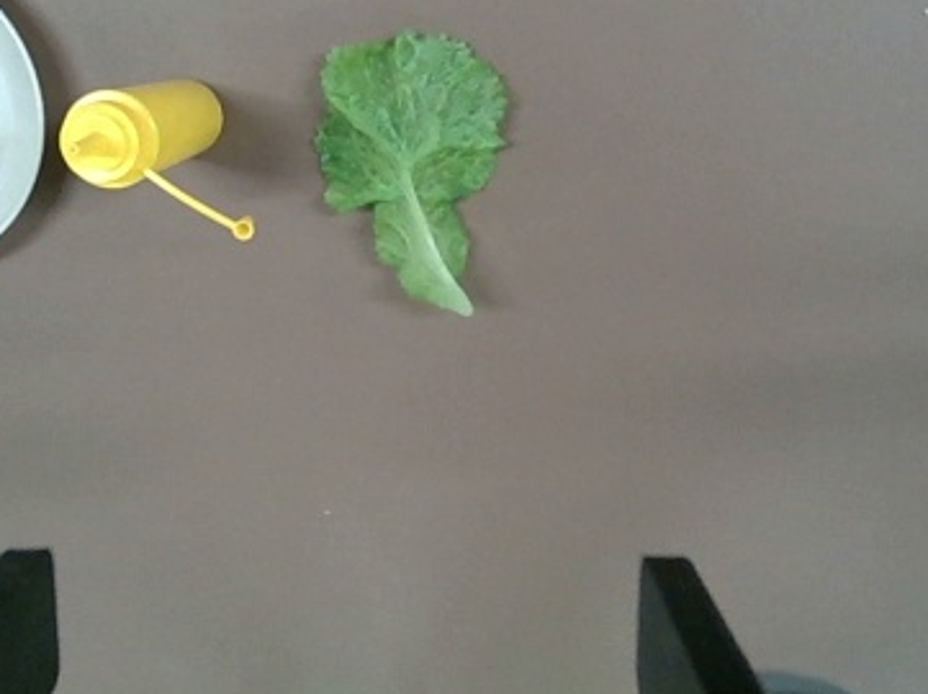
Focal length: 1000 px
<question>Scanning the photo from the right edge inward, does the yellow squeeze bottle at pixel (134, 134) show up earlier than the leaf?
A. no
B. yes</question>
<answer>A. no</answer>
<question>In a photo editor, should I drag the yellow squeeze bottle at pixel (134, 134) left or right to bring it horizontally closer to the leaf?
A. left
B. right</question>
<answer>B. right</answer>
